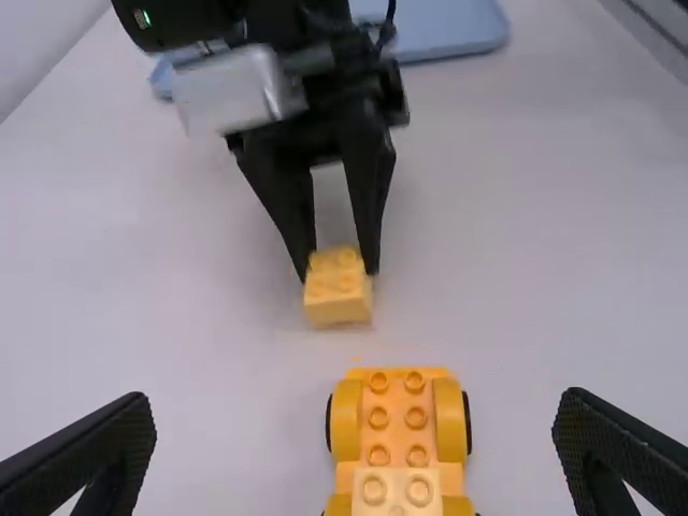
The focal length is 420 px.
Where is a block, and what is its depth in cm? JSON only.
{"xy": [338, 290], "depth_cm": 21.5}
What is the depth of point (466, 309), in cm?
23.3
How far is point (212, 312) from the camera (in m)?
0.256
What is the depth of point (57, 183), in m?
0.372
